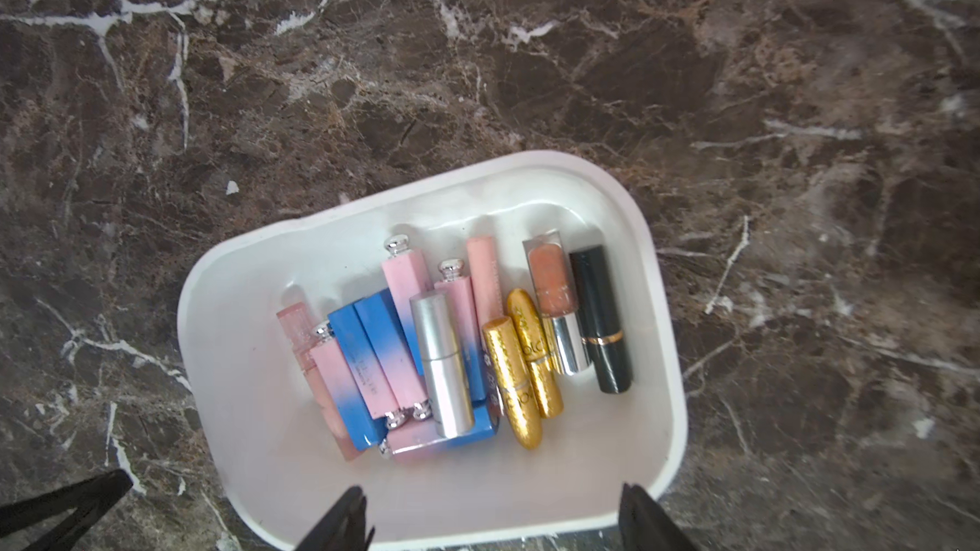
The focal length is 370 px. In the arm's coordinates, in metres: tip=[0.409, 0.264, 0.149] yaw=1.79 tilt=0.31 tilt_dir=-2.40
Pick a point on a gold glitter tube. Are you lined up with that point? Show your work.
Gold glitter tube: pixel (518, 303)
Spot straight below the gripper: (527, 308)
Error right in the image ≈ -0.005 m
Error up in the image ≈ 0.002 m
Image right, in the arm's axes = (cos(yaw), sin(yaw)) = (cos(1.79), sin(1.79)) = (-0.217, 0.976)
Image up, in the arm's axes = (-sin(yaw), cos(yaw)) = (-0.976, -0.217)
Move = error right × image right + error up × image up = -0.005 × (-0.217, 0.976) + 0.002 × (-0.976, -0.217) = (-0.001, -0.005) m
Target = tip + move = (0.409, 0.264) + (-0.001, -0.005) = (0.408, 0.259) m
Distance to move = √((-0.001)² + (-0.005)²) = 0.005 m
Lined up (within 0.02 m)? 0.005 < 0.02, so yes
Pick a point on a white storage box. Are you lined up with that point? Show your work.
White storage box: pixel (493, 490)
Spot straight below the gripper: (527, 308)
Error right in the image ≈ -0.013 m
Error up in the image ≈ -0.080 m
Image right, in the arm's axes = (cos(yaw), sin(yaw)) = (cos(1.79), sin(1.79)) = (-0.217, 0.976)
Image up, in the arm's axes = (-sin(yaw), cos(yaw)) = (-0.976, -0.217)
Move = error right × image right + error up × image up = -0.013 × (-0.217, 0.976) + (-0.080) × (-0.976, -0.217) = (0.081, 0.005) m
Target = tip + move = (0.409, 0.264) + (0.081, 0.005) = (0.490, 0.269) m
Distance to move = √(0.081² + 0.005²) = 0.081 m
Lined up (within 0.02 m)? 0.081 ≥ 0.02, so no
